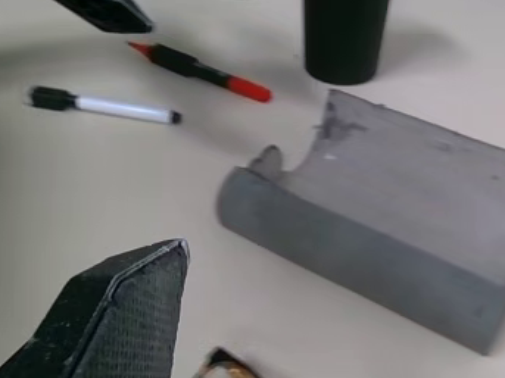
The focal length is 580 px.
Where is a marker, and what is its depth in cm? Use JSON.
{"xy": [43, 97], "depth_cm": 38.7}
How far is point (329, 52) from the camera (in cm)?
42.0
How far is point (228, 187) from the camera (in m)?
0.292
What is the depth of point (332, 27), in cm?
40.5
